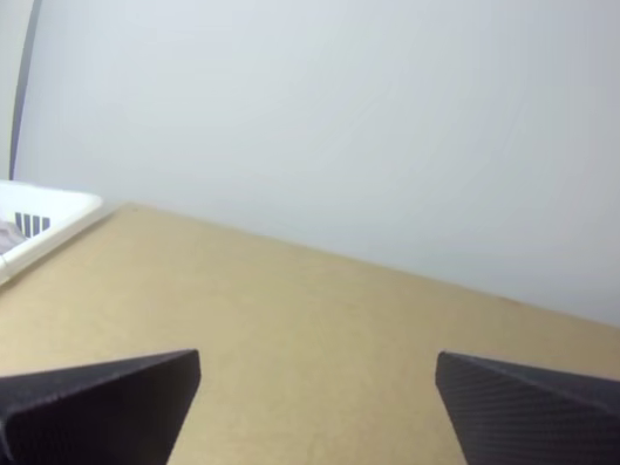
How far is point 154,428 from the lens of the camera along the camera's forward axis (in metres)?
0.078

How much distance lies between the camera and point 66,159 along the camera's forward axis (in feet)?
2.191

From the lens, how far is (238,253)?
0.441 meters

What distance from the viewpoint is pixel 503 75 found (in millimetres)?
586

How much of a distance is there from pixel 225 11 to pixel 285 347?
0.545m

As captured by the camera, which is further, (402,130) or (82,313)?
(402,130)

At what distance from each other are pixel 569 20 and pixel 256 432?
776 millimetres

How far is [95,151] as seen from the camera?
0.661 meters

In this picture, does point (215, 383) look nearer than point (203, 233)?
Yes

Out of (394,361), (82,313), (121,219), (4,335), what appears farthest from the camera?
(121,219)

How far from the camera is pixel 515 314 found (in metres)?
0.482

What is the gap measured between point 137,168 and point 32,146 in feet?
0.854

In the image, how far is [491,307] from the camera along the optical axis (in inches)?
19.03

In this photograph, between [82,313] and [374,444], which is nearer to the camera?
[374,444]

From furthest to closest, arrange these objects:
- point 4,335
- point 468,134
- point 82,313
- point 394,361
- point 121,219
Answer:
point 468,134, point 121,219, point 394,361, point 82,313, point 4,335

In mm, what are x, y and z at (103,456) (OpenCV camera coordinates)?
(-38, 40, 58)

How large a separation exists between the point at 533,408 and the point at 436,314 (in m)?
0.381

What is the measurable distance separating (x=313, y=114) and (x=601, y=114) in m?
0.537

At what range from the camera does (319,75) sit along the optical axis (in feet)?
1.998

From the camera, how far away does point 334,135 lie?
25.06 inches

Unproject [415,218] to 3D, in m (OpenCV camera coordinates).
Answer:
(0.178, -0.025, 0.670)

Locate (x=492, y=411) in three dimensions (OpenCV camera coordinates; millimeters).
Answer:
(40, 39, 76)

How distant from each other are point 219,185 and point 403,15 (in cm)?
41.5
